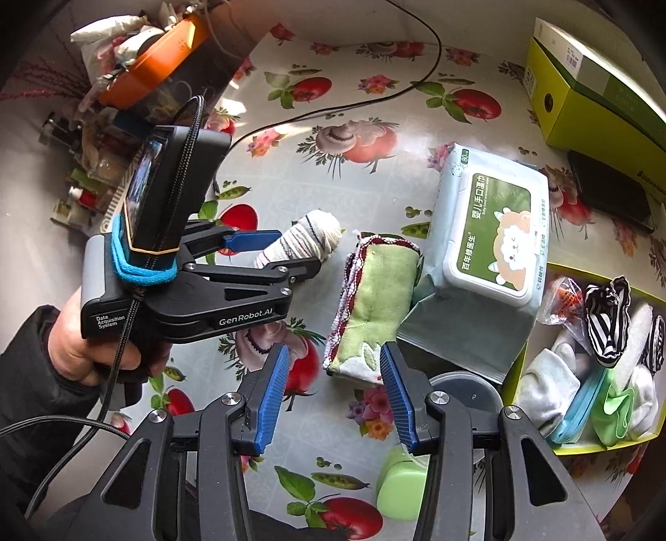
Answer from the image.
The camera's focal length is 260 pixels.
Query: For pixel (234, 115) and pixel (122, 216), how much farther from the camera is the first?
Result: 21.6 cm.
Query: For pixel (502, 105) and pixel (443, 236), how much farther from the camera is the first?
Result: 6.2 cm.
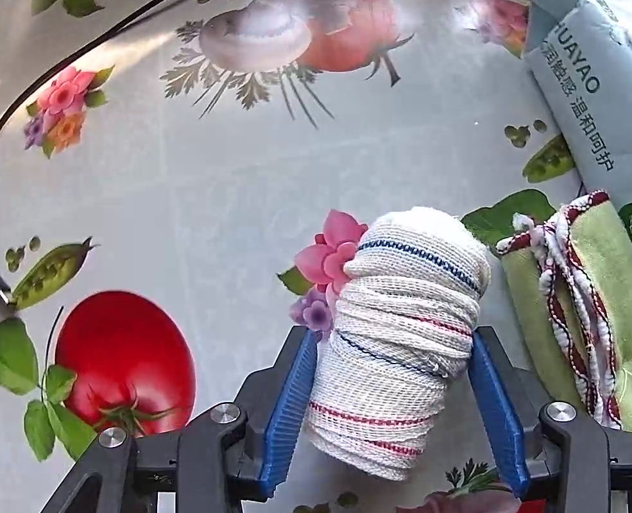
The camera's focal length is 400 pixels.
Query: For the fruit-print tablecloth @ (212, 192) and the rolled white cloth @ (401, 339), how much farther from the camera is the first?
Result: 5.2 cm.
Query: For pixel (481, 457) and pixel (593, 405), how much farther from the camera is the first?
Result: 2.7 cm.
